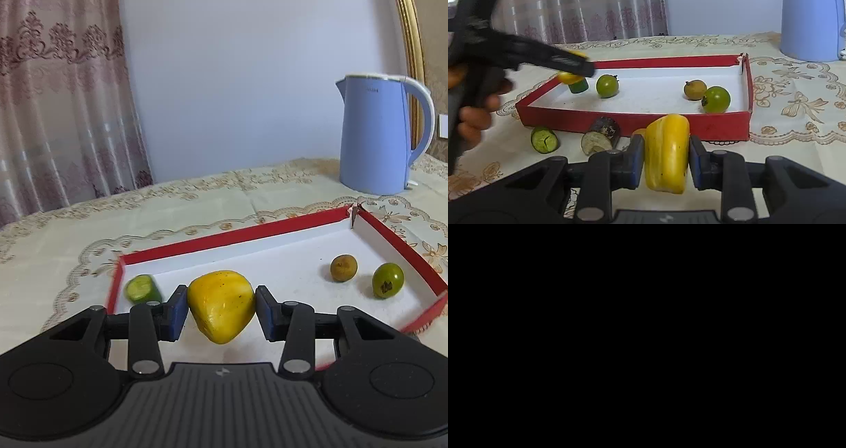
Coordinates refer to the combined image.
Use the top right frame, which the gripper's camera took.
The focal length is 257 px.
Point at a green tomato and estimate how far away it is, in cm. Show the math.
Location: (716, 99)
Edges: (701, 100), (731, 100)
Size in the image = 731 - 701 = 30 px
Physical size ≈ 3.6 cm
Distance from the camera = focal length · physical size / size in the image = 257 · 3.6 / 30 = 30.8 cm
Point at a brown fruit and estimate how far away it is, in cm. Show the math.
Location: (694, 89)
Edges: (695, 79), (695, 100)
Size in the image = 100 - 79 = 21 px
Physical size ≈ 2.9 cm
Distance from the camera = focal length · physical size / size in the image = 257 · 2.9 / 21 = 35.5 cm
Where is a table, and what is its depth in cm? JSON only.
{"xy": [828, 135], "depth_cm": 23.5}
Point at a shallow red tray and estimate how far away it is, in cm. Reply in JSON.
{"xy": [639, 120], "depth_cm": 26.8}
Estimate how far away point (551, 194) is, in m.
0.07
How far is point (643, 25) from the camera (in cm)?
148.8
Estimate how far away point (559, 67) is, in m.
0.20
